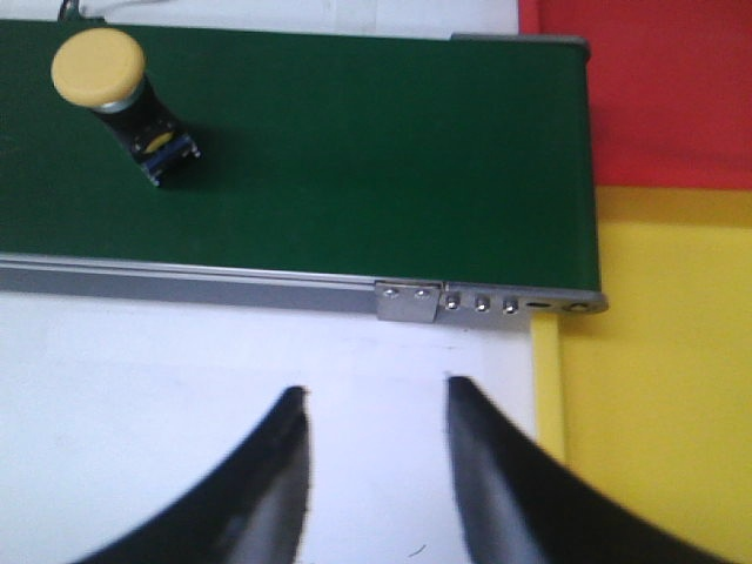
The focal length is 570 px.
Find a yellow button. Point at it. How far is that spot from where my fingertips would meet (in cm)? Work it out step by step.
Where the fingertips would meet: pixel (383, 426), depth: about 11.7 cm
Yellow button: pixel (100, 64), depth: about 23.4 cm
Forward = object depth - fingertip depth = 23.4 - 11.7 = 11.7 cm
Right of the fingertips: about -11.3 cm
Down from the fingertips: about -11.5 cm
Straight-line distance = sqrt(forward^2 + right^2 + down^2) = sqrt(11.7^2 + (-11.3)^2 + (-11.5)^2) = 19.9 cm
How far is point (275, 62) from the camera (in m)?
0.325
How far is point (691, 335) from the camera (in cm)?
32.8
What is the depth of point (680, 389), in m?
0.320
